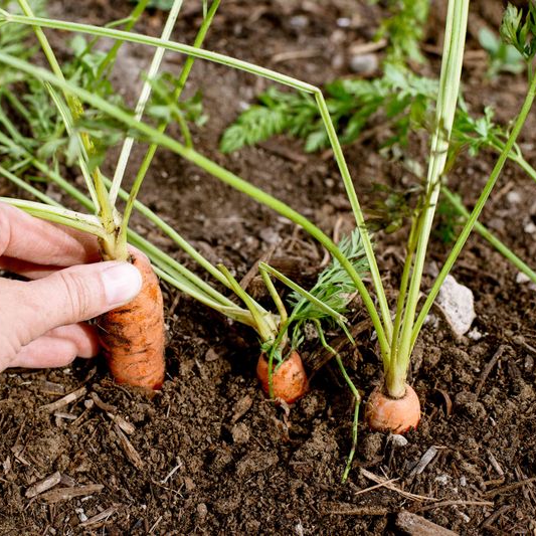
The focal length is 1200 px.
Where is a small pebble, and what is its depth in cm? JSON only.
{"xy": [457, 305], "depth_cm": 63.8}
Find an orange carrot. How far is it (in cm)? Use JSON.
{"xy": [137, 334], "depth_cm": 59.4}
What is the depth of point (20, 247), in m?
0.582
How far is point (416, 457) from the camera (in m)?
0.577
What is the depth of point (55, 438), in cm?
59.6
